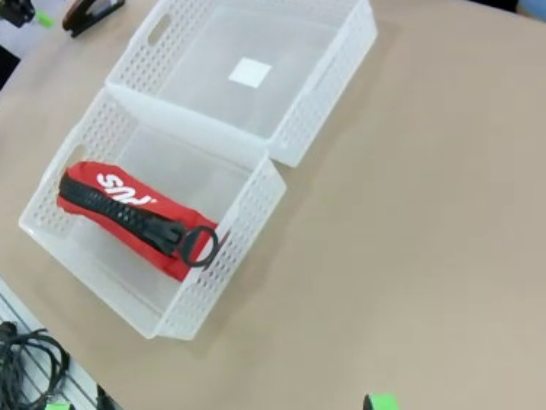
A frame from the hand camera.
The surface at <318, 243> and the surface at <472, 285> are 6.1 in apart.
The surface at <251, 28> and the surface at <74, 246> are 14.7 in apart.
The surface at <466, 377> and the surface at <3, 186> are 29.3 in apart.
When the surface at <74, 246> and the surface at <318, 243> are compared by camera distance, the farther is the surface at <74, 246>.
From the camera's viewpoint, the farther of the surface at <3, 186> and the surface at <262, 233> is the surface at <3, 186>.
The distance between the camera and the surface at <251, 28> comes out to 27.0 in.
